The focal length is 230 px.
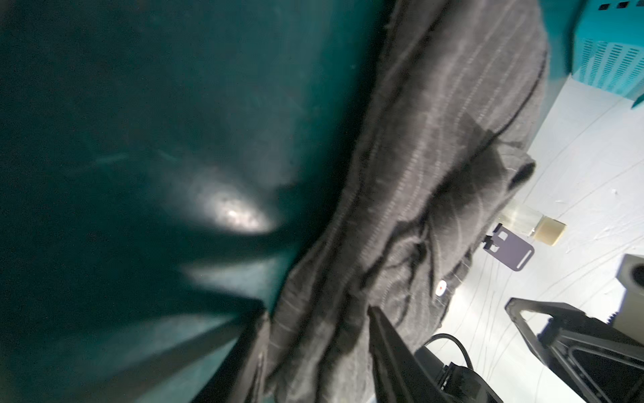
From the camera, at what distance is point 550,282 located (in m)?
0.508

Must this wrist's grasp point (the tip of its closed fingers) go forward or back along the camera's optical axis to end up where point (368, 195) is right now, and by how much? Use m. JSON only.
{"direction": "back", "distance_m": 0.019}

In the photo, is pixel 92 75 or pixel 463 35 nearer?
pixel 92 75

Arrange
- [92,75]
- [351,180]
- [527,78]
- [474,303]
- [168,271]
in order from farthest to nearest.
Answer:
[474,303] > [527,78] > [351,180] > [168,271] > [92,75]

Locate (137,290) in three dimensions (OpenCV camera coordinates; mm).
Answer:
(-44, 21, 54)

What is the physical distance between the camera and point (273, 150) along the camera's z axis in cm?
6.3

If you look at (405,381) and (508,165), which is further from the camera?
(508,165)

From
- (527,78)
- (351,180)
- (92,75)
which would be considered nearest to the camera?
(92,75)

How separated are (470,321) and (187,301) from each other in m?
0.812

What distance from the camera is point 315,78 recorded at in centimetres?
6.2

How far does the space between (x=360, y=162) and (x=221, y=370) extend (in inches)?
2.85

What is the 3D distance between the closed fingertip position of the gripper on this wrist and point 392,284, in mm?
37

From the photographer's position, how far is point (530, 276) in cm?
53.2

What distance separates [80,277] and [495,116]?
0.153 metres

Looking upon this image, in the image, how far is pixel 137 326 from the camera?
5.8 cm

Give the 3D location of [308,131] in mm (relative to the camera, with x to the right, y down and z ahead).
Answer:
(-3, -18, 68)

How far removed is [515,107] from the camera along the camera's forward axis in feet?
0.375

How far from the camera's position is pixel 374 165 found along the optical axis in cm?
7.3

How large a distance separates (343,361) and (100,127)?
0.096 metres

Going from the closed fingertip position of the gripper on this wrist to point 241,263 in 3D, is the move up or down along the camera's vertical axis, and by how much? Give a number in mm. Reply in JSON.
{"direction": "up", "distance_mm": 31}

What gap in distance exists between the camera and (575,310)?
0.239 m

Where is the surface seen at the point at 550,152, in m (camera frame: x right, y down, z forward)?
(0.497, -0.087, 0.483)

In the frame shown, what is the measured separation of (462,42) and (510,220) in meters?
0.564

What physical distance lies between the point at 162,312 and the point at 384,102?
0.277ft

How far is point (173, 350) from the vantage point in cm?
6.9

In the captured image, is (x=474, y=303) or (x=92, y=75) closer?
(x=92, y=75)

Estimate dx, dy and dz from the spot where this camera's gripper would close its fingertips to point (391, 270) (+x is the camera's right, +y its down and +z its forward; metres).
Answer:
(0.032, -0.021, 0.003)
